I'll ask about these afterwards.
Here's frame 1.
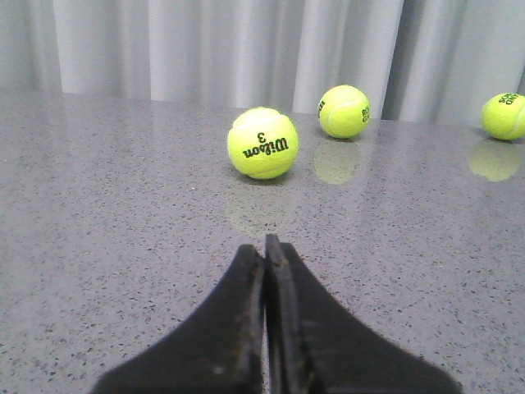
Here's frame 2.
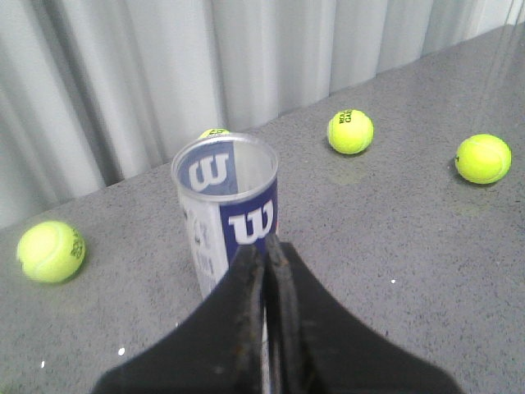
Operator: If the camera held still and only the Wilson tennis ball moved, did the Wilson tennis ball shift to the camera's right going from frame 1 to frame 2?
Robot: yes
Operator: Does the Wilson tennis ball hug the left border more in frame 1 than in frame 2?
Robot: yes
